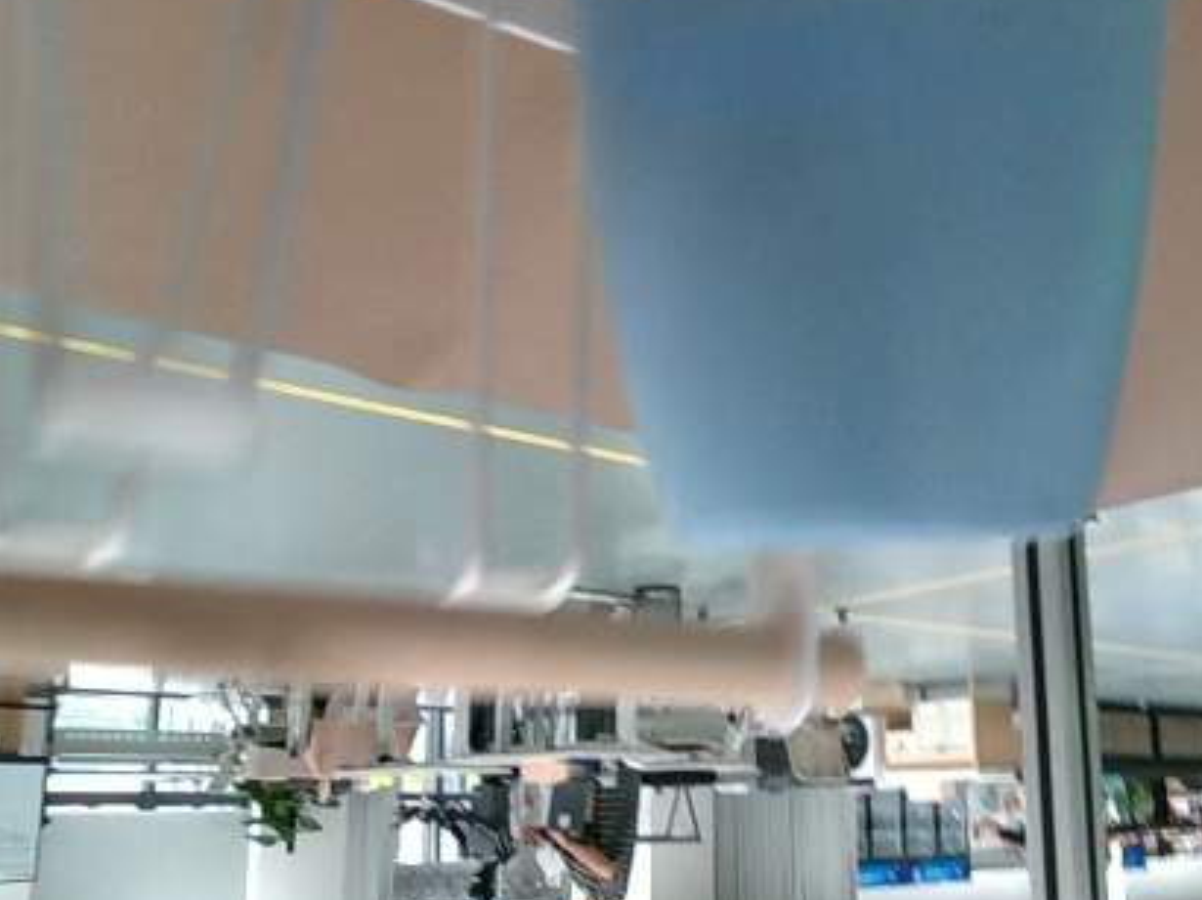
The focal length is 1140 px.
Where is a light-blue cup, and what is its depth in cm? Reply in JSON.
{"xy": [869, 80], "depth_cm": 17.1}
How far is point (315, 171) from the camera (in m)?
0.35
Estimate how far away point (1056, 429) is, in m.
0.18
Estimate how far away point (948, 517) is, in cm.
18.3
